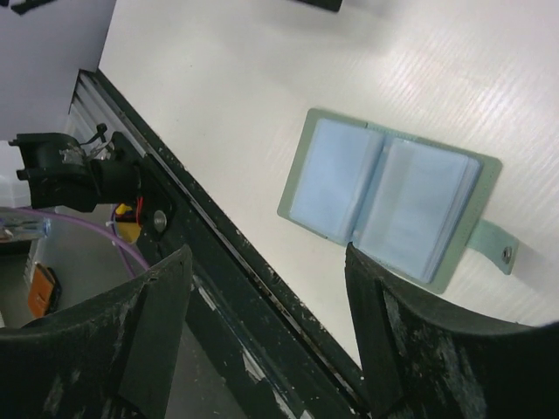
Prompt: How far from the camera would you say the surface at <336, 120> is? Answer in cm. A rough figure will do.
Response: Maybe 30 centimeters.

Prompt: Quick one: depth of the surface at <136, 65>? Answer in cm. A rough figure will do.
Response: Approximately 51 centimeters.

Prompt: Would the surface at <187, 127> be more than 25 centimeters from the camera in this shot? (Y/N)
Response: Y.

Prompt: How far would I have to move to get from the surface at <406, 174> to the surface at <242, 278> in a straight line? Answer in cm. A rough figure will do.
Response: It comes to 21 centimeters.

